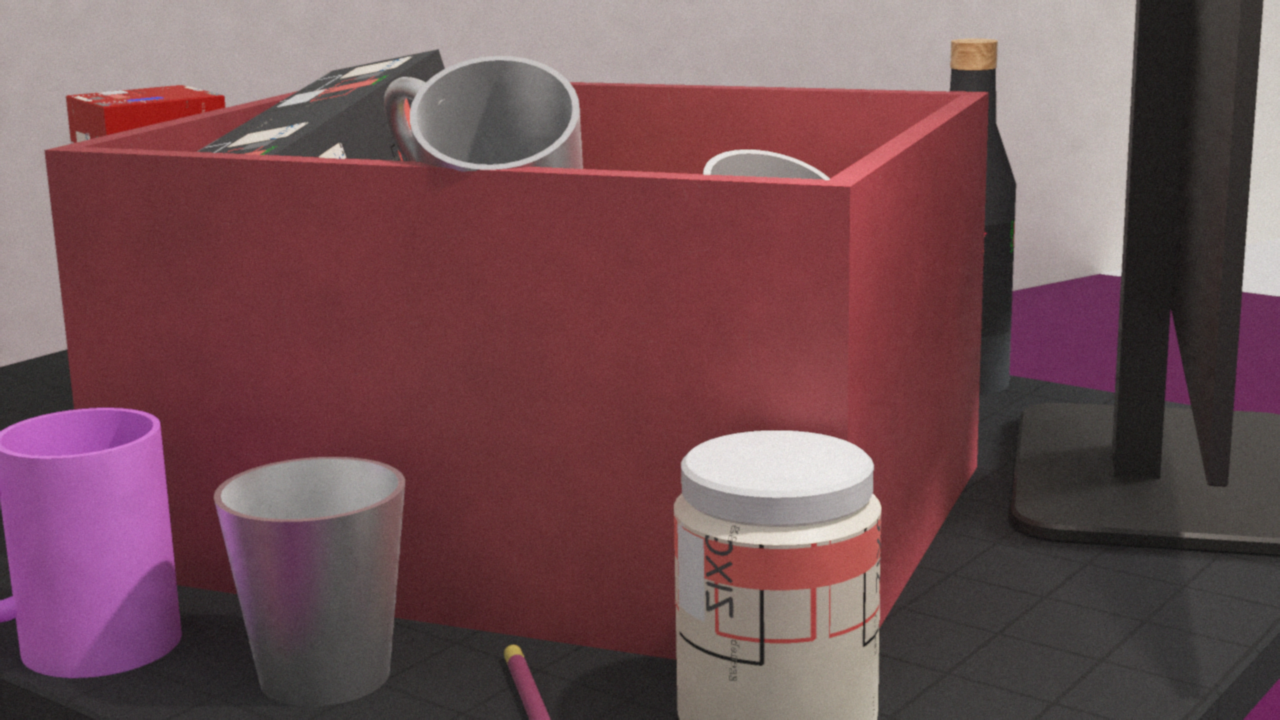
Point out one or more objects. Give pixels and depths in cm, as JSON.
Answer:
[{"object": "cup", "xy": [316, 573], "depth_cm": 73.1}]

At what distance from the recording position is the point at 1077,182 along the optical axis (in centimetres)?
529.5

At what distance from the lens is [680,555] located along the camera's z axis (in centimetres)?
69.9

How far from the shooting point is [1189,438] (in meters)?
1.043

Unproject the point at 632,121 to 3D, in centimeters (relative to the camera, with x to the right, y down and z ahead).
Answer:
(-0.4, -14.2, 104.1)

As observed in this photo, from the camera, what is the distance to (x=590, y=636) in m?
0.806

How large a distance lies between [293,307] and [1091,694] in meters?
0.399

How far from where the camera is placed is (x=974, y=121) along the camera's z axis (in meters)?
0.940

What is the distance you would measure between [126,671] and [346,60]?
10.796 ft

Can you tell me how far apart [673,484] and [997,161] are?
464 mm

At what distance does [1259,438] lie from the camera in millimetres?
1040

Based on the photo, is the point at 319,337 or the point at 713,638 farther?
the point at 319,337

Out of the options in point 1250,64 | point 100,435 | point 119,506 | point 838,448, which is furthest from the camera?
point 100,435

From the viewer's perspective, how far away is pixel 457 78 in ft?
2.662

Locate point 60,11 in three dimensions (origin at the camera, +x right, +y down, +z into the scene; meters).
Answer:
(-1.189, -0.715, 3.595)

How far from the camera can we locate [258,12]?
381.9cm

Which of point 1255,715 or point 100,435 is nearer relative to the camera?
point 100,435

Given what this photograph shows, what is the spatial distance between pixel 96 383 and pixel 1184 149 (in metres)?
0.572
